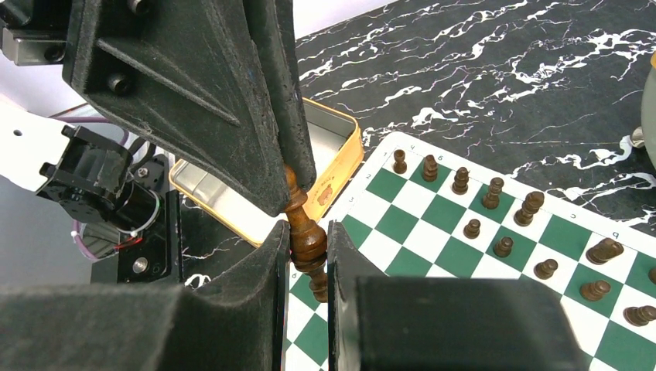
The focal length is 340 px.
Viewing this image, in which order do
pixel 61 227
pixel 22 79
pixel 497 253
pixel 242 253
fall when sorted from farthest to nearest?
1. pixel 22 79
2. pixel 61 227
3. pixel 242 253
4. pixel 497 253

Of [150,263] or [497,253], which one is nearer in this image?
[497,253]

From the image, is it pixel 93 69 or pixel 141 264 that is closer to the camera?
pixel 93 69

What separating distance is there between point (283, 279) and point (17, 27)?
0.109 metres

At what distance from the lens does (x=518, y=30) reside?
18.88 inches

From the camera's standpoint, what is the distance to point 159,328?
0.031m

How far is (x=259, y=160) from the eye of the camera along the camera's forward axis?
11.8 centimetres

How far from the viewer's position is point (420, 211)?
37.7 cm

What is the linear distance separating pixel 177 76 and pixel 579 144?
42.6 centimetres

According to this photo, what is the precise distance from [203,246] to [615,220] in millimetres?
452

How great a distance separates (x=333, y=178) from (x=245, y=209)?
4.99 inches

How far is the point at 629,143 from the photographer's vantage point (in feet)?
1.191

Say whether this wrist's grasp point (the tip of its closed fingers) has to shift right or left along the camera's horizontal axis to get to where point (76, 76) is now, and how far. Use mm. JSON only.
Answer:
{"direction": "left", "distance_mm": 75}

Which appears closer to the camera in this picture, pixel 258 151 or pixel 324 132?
pixel 258 151

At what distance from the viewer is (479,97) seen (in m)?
0.437

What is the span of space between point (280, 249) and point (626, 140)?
17.20 inches

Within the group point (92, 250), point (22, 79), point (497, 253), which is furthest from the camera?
point (22, 79)

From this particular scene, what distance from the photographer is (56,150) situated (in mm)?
329

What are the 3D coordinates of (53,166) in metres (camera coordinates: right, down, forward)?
(-0.269, -0.022, 0.325)

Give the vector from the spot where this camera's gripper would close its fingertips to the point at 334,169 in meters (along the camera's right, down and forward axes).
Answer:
(0.015, -0.039, 0.232)

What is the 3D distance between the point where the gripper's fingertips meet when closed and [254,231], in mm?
277

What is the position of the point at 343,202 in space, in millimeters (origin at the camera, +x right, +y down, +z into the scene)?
(17, 16, 404)

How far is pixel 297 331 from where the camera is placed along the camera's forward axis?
1.127ft

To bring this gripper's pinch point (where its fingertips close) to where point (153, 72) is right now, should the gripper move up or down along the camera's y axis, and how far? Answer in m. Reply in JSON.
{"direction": "up", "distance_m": 0.055}

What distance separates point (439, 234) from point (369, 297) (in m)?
0.345

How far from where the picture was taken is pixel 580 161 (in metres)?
0.365

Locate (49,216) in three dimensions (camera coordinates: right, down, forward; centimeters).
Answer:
(-42.4, 4.2, 50.4)
